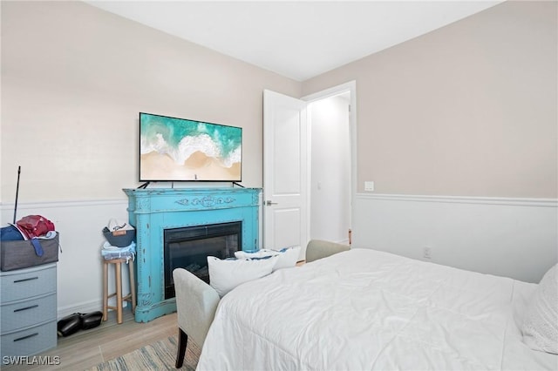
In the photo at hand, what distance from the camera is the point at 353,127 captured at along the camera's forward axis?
3566 mm

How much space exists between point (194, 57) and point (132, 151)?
1298 mm

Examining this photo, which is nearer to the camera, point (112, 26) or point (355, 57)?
point (112, 26)

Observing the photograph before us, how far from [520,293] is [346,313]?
96 cm

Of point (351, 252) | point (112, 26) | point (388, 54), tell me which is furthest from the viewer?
point (388, 54)

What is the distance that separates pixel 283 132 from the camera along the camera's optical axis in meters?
3.90

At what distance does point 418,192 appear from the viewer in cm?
299

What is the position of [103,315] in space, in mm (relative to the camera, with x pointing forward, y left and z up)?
(2436, 1533, -1137)

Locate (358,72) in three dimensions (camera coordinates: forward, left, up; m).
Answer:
(3.53, -1.01, 1.43)

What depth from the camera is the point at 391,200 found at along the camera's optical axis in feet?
10.4

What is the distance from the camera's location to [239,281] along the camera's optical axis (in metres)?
1.56

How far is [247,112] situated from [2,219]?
8.46ft

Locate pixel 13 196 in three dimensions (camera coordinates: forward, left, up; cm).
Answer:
(215, 204, -8)

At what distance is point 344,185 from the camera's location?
17.5ft

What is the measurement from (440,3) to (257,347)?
3.03m

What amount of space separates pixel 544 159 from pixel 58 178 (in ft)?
13.1

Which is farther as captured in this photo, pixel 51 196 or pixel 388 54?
pixel 388 54

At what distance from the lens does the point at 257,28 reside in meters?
2.84

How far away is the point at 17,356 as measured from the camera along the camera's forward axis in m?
1.87

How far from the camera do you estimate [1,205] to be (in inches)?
82.5

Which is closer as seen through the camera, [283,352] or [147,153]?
[283,352]

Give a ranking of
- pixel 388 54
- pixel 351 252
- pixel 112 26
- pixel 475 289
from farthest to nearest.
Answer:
pixel 388 54 → pixel 112 26 → pixel 351 252 → pixel 475 289

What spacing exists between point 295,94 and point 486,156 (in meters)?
2.62
